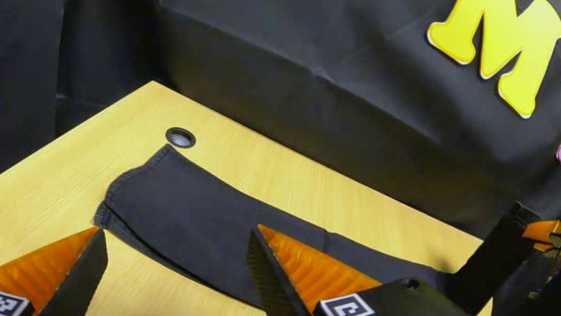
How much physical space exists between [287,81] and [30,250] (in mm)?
503

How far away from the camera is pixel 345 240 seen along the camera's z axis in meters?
0.48

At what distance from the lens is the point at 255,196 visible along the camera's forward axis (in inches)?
18.49

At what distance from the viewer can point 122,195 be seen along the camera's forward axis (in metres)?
0.31

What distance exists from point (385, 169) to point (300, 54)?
337mm

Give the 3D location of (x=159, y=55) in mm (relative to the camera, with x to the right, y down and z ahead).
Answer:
(-245, -243, 542)

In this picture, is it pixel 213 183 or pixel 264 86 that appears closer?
pixel 213 183

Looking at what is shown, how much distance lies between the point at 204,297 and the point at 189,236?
0.09 metres

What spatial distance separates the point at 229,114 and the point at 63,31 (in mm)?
444

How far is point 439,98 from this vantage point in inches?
20.51

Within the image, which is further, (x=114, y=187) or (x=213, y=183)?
(x=213, y=183)

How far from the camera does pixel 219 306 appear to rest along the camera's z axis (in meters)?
0.28

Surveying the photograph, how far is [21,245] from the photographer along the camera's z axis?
0.20 metres

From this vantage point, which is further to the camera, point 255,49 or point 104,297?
point 255,49

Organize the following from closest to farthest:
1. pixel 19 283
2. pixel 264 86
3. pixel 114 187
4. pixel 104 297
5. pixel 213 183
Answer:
pixel 19 283
pixel 104 297
pixel 114 187
pixel 213 183
pixel 264 86

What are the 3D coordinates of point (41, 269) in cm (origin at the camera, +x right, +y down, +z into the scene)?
(-8.8, 5.6, 8.2)

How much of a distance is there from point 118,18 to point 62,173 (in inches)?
16.07

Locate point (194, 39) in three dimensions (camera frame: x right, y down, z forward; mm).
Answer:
(-153, -253, 498)

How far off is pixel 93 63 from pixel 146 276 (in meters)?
0.55

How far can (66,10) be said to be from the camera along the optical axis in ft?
1.42

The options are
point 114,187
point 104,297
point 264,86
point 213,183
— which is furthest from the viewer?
point 264,86

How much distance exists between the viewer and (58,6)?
409mm

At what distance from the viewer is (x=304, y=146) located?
24.89 inches
